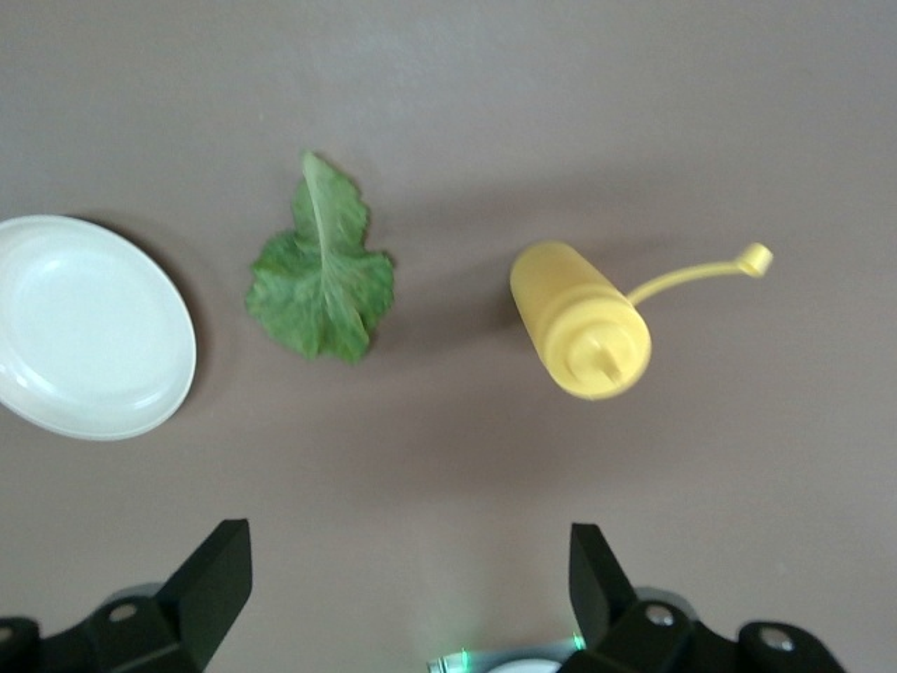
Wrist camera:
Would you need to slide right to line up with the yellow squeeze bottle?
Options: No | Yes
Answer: Yes
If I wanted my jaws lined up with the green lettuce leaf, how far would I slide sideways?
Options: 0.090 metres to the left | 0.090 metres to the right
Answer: 0.090 metres to the left
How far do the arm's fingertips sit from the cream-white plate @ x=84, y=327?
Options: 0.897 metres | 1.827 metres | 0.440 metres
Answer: 0.440 metres
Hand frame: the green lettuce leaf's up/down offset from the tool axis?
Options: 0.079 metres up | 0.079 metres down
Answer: 0.079 metres up
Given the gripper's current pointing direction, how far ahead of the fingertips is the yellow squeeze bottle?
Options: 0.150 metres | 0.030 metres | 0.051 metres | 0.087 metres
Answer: 0.150 metres
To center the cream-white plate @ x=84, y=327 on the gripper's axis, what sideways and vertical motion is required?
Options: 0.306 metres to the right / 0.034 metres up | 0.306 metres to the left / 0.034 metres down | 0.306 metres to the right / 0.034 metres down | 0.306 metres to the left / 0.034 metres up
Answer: 0.306 metres to the left / 0.034 metres up
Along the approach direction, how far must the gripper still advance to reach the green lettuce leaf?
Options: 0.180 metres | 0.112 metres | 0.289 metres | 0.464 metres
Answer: 0.289 metres
